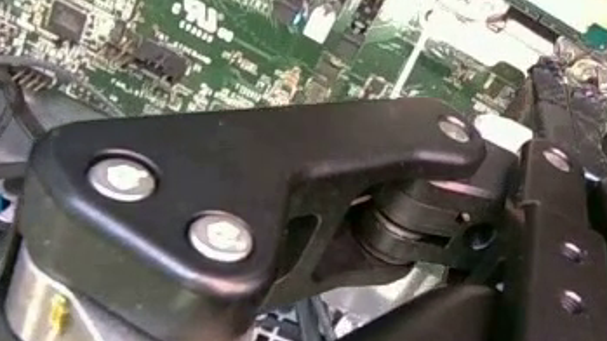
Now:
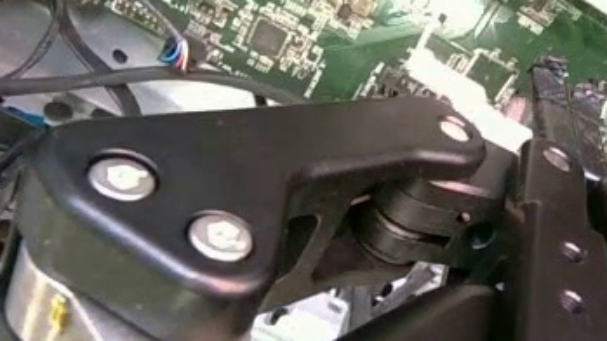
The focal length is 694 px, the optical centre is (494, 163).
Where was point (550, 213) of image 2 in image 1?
on the gripper
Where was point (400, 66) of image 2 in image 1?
hidden
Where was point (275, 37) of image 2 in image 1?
hidden
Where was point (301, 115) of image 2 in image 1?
on the gripper
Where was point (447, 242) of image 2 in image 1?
on the gripper
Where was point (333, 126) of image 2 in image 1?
on the gripper
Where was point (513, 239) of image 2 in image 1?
on the gripper
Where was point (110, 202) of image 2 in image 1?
on the gripper
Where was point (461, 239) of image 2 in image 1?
on the gripper
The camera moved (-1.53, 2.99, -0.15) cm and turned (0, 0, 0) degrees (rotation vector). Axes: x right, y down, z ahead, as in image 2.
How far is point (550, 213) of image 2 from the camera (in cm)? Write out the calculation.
In image 1: it moves with the camera, so can't triangulate
Estimated depth ≈ 10.1 cm
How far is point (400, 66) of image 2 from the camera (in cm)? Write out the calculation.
In image 1: hidden, so can't triangulate
Estimated depth ≈ 25.0 cm
